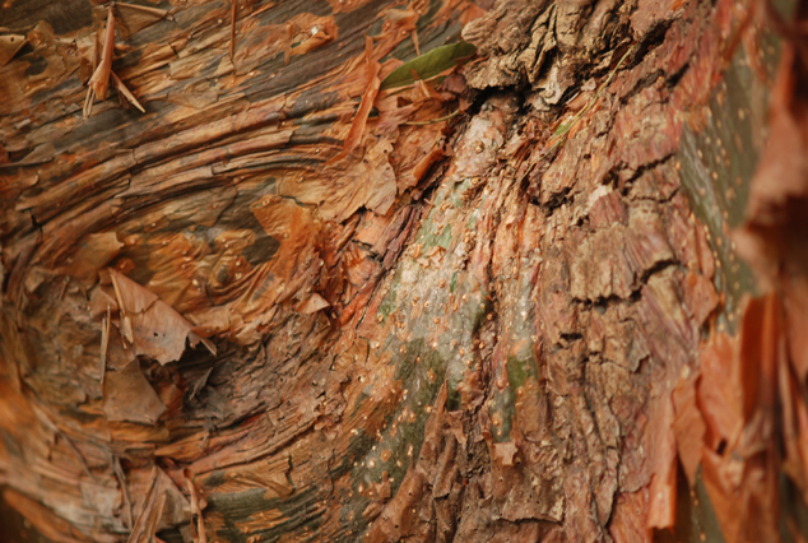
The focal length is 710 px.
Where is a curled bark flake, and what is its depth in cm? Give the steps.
Position in the image: (365, 103)
Endpoints: (340, 159), (372, 40)
Size in the image = sqrt((372 - 340)^2 + (159 - 40)^2) = 123 px
Actual size: about 6.2 cm
Distance from the camera = focal length * actual size / size in the image = 710 * 6.2 / 123 = 35.8 cm
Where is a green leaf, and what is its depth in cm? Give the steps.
Position in the image: (428, 64)
Endpoints: (380, 87), (473, 46)
Size in the image = sqrt((473 - 380)^2 + (87 - 46)^2) = 102 px
Actual size: about 5.0 cm
Distance from the camera = focal length * actual size / size in the image = 710 * 5.0 / 102 = 34.8 cm
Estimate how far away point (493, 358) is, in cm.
29.7
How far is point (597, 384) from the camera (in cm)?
26.8
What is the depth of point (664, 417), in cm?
24.4
